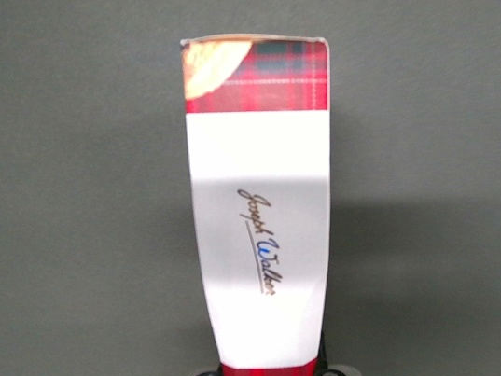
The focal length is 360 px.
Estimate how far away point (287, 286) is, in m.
0.100
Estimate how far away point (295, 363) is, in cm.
10.6
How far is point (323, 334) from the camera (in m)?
0.182
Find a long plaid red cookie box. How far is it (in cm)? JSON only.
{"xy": [256, 89], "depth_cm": 8.6}
